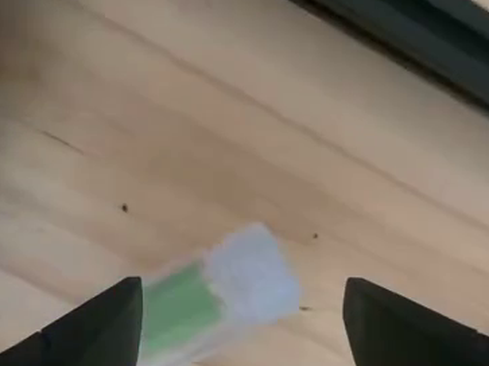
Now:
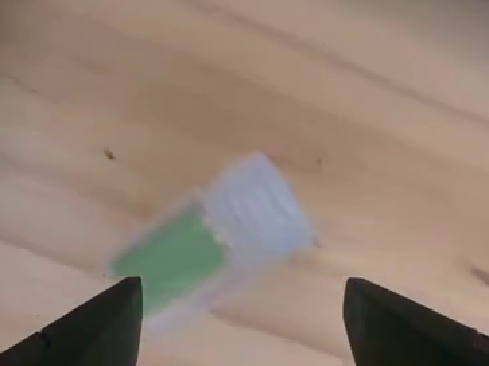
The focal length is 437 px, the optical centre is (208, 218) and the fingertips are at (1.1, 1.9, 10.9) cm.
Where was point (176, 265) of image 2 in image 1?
[173, 316]
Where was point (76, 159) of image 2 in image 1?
[92, 208]
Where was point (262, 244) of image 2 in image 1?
[255, 304]
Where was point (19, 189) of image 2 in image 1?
[35, 228]
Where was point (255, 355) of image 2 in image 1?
out of view
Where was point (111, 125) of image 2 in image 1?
[128, 181]
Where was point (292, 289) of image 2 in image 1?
[279, 350]
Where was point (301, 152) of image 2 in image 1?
[298, 226]
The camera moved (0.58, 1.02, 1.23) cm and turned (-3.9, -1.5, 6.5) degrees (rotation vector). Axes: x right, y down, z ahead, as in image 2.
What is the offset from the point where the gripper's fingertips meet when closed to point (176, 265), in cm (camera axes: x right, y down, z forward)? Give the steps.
Same point in image 1: (173, 316)
Lens distortion: small
Corrected for the turn = (173, 316) rotated by (3.9, 1.5, -6.5) degrees = (194, 288)
Disparity in y = 288 - 265 = 23 px
Pixels from centre = 288 - 218 = 70 px
Depth = (focal length · move down - pixels from centre · move ahead) / disparity = (437 · 1.02 - 70 · 1.23) / 23 = (445.74 - 86.1) / 23 = 359.64 / 23 = 15.6 cm
Right of the camera = (x - centre x) · depth / focal length = (176 - 208) · 15.6 / 437 = -1.1 cm
Down from the camera = (y - centre y) · depth / focal length = (265 - 218) · 15.6 / 437 = 1.7 cm
Offset = (right, down, depth) - fingertips = (-1.1, 1.7, 15.6) - (1.1, 1.9, 10.9) = (-2.2, -0.2, 4.7) cm
Is that point where the fingertips would close? no
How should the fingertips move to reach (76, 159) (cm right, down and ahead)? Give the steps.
Same point in image 1: (92, 208)
Lens distortion: small
Corrected for the turn = (92, 208) rotated by (3.9, 1.5, -6.5) degrees = (102, 191)
Disparity in y = 191 - 159 = 32 px
Pixels from centre = 191 - 218 = -27 px
Depth = (focal length · move down - pixels from centre · move ahead) / disparity = (437 · 1.02 - (-27) · 1.23) / 32 = (445.74 - (-33.21)) / 32 = 478.95 / 32 = 15.0 cm
Right of the camera = (x - centre x) · depth / focal length = (76 - 208) · 15.0 / 437 = -4.5 cm
Down from the camera = (y - centre y) · depth / focal length = (159 - 218) · 15.0 / 437 = -2.0 cm
Offset = (right, down, depth) - fingertips = (-4.5, -2.0, 15.0) - (1.1, 1.9, 10.9) = (-5.6, -3.9, 4.1) cm
Is that point where the fingertips would close? no
